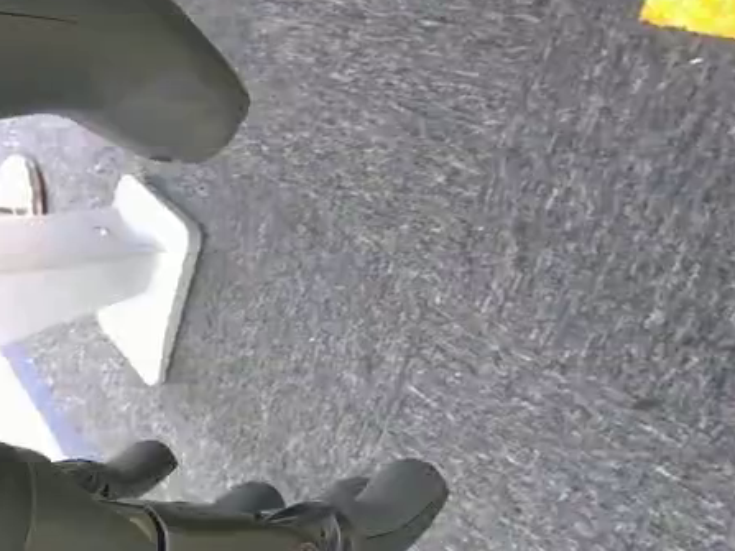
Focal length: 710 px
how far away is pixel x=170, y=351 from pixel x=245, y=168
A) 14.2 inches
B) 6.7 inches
A
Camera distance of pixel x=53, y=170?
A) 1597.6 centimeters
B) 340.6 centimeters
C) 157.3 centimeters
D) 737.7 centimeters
C
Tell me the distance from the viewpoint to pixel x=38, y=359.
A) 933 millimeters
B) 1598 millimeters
B
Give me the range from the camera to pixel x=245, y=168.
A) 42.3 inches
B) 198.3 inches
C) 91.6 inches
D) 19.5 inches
A
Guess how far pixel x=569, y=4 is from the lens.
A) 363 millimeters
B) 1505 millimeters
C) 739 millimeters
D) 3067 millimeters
C
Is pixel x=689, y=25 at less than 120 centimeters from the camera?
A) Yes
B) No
A
